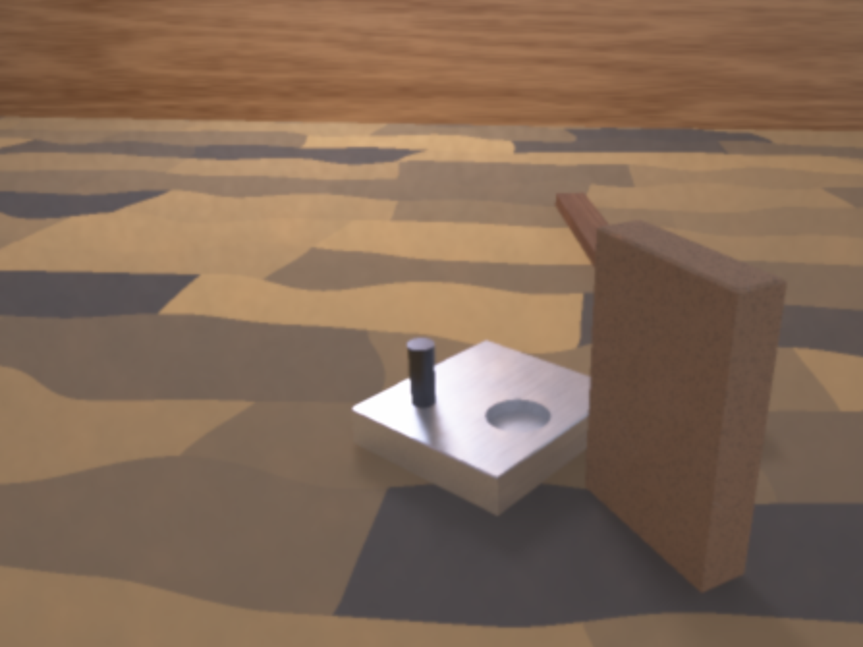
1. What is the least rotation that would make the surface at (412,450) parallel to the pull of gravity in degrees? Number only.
1
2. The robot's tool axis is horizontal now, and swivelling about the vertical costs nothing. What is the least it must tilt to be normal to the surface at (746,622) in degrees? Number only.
90
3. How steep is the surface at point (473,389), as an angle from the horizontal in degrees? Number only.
0
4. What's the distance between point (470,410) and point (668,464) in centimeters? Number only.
8.1
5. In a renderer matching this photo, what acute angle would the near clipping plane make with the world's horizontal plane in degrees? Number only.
66
